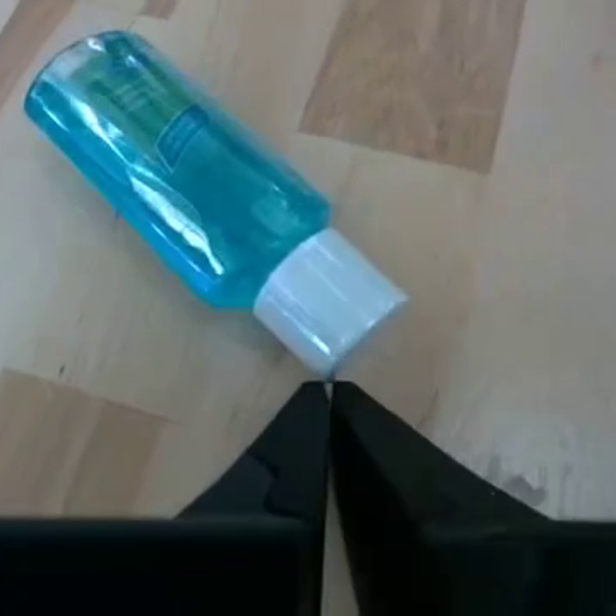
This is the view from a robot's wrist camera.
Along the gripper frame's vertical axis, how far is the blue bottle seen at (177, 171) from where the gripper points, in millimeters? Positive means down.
-43
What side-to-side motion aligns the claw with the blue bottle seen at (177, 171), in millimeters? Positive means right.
-29
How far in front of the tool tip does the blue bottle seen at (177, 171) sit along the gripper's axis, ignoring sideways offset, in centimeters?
1.2
